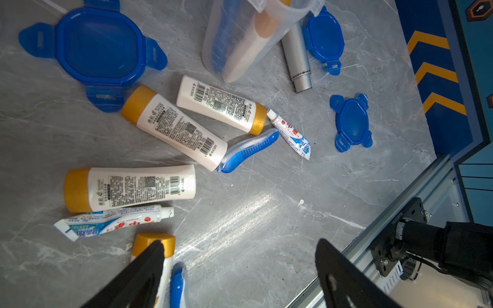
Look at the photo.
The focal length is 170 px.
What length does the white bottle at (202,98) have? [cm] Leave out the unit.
11.6
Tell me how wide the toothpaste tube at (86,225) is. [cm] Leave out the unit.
2.0
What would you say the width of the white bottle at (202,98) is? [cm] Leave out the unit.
3.5
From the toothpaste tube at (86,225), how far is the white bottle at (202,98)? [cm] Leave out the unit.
16.8
